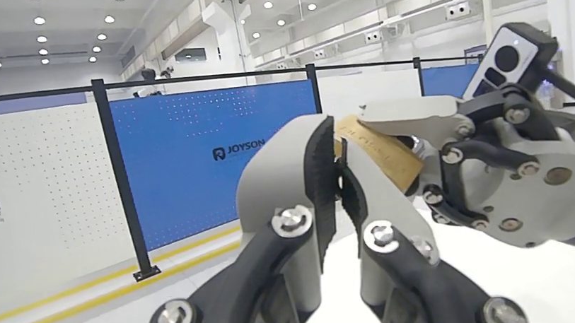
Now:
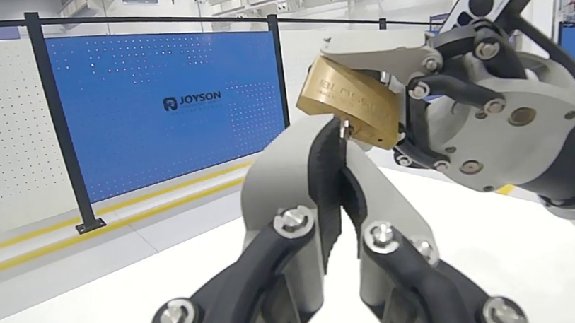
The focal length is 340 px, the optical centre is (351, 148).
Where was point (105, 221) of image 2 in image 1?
[160, 268]
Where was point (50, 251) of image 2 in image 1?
[110, 299]
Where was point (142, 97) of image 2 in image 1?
[194, 148]
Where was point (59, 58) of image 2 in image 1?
[121, 118]
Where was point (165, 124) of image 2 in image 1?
[214, 172]
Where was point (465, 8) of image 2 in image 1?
[491, 64]
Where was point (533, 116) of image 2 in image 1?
[569, 175]
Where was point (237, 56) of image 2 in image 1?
[279, 104]
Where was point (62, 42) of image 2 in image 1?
[124, 103]
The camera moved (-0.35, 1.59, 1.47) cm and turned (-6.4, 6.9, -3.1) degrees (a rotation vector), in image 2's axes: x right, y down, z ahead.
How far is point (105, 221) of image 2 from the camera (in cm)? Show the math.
In image 1: (160, 268)
Lens distortion: too large to triangulate
Depth by eye ≈ 188.6 cm
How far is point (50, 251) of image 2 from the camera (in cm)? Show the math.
In image 1: (110, 299)
Lens distortion: too large to triangulate
Depth by eye ≈ 161.1 cm
